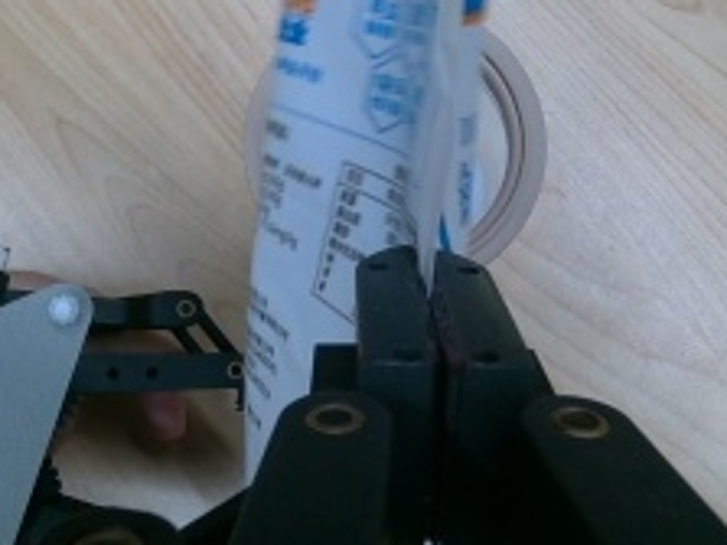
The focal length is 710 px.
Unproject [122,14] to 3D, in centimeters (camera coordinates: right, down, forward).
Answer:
(-9.6, -10.3, 28.3)

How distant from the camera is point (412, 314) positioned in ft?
0.30

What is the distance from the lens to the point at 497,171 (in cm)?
18.8

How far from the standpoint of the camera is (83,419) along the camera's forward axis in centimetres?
26.8

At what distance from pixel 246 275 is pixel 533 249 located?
11.2 centimetres

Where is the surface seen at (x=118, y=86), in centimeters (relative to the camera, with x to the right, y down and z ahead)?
(-9.7, -7.4, 28.0)

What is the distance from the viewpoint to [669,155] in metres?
0.28

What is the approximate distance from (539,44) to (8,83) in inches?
8.35

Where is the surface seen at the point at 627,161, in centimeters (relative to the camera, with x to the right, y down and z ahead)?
(10.5, -4.4, 28.2)

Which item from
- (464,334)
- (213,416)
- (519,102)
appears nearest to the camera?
(464,334)

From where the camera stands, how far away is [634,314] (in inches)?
10.86

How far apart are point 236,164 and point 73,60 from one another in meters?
0.08

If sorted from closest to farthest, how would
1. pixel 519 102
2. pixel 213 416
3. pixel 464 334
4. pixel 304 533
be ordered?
1. pixel 304 533
2. pixel 464 334
3. pixel 519 102
4. pixel 213 416

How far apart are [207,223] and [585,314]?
5.94 inches

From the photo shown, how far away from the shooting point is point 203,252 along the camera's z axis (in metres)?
0.28

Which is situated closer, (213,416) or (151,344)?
(151,344)

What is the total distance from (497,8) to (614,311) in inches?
5.10

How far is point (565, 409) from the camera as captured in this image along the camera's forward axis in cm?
7.6

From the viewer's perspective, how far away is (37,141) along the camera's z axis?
27.8 centimetres

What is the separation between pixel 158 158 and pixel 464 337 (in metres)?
0.22

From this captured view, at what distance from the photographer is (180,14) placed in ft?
0.93

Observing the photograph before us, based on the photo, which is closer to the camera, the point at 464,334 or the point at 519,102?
the point at 464,334

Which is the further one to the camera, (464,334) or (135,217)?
(135,217)
